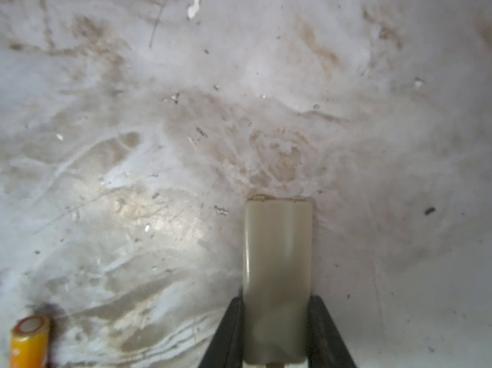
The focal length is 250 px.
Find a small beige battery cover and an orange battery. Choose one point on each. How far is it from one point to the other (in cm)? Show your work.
Small beige battery cover: at (278, 219), depth ≈ 8.5 cm
Orange battery: at (29, 334), depth ≈ 9.0 cm
Offset in the image plane ≈ 9.7 cm
Depth offset = 9.0 − 8.5 = 0.5 cm
Distance = √(offset in the image plane² + depth offset²) = √(9.7² + 0.5²) = 9.7 cm
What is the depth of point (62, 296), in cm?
9.5
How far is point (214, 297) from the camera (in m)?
0.096
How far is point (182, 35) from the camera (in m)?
0.078
